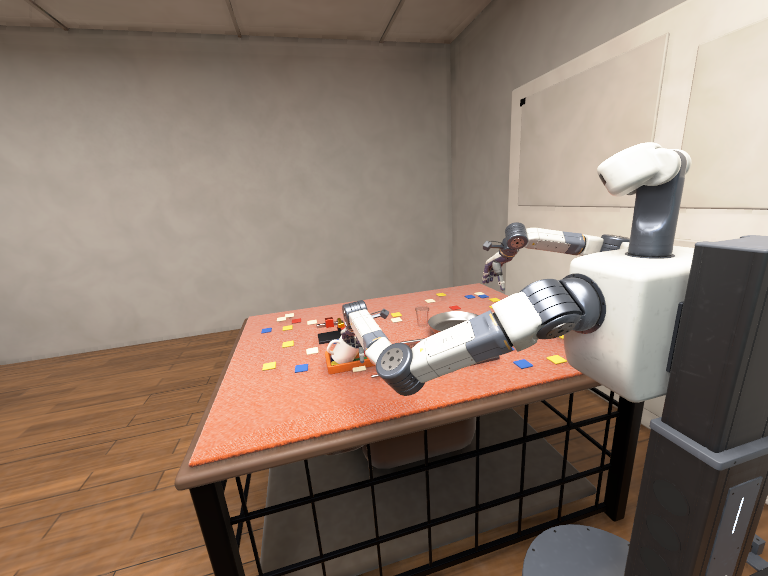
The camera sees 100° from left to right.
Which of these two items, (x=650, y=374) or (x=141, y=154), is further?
(x=141, y=154)

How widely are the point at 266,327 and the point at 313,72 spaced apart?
293.3cm

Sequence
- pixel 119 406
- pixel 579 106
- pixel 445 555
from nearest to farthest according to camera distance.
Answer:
pixel 445 555 → pixel 579 106 → pixel 119 406

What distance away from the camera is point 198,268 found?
3.514 metres

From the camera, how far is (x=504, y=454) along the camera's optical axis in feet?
5.311

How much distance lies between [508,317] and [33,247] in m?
4.387

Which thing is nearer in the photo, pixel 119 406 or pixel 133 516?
pixel 133 516

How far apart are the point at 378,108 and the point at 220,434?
360.6 cm

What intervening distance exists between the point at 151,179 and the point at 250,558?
11.086 ft

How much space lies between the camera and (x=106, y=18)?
8.827 ft

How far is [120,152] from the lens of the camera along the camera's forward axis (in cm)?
309.1

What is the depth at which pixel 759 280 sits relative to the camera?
18.17 inches

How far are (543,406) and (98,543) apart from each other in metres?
2.400

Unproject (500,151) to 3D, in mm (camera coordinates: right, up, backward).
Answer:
(1081, 1266, -3001)

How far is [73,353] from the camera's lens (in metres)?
3.409

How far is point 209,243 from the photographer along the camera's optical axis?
3.481 meters

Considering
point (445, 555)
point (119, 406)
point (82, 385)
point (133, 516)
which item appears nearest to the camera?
point (445, 555)

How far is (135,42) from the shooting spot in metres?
2.922

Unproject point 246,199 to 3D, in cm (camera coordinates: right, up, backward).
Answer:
(-147.3, 94.8, -346.7)

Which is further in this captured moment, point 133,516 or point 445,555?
point 133,516

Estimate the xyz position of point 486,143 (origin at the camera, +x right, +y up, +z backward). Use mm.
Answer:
(1012, 1427, -3196)

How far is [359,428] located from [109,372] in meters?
3.195

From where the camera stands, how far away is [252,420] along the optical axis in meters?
0.968
